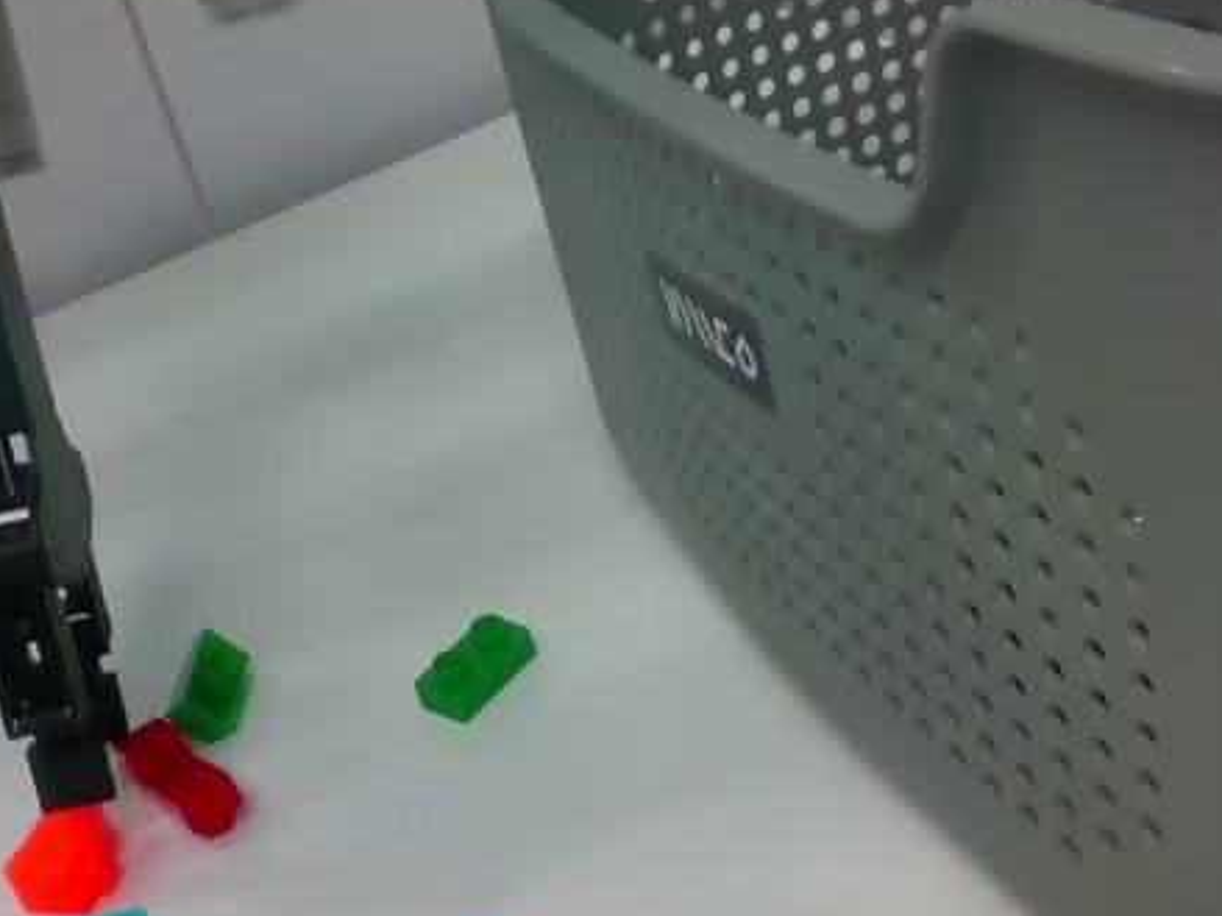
Input: How far is the dark red block at (182,780) from me, looking through this camera in centimetres? No need to be exact. Digits only.
Output: 43
Input: How far is the bright red block at (59,858) from me, looking through this camera in centimetres? No need to be exact. Digits only.
Output: 42
Input: How far is the small green block at (210,680) from me, looking through this camera in centimetres? No need to be exact. Digits only.
Output: 47
Input: Ignore everything else; how wide is the small green block at (210,680) in centimetres? No need to be exact. Digits only.
Output: 2
